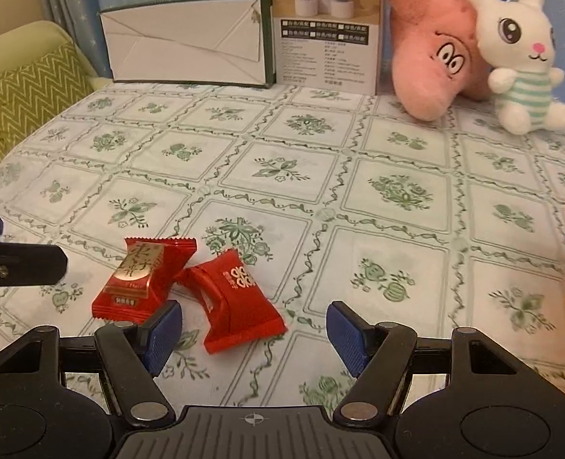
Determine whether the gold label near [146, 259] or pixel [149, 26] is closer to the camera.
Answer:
gold label near [146, 259]
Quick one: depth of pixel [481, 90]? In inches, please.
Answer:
15.3
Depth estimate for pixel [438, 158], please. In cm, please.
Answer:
30.7
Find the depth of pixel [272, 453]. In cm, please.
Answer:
4.8
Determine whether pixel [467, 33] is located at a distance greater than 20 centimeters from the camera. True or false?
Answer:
True.
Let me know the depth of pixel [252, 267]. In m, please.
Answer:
0.228
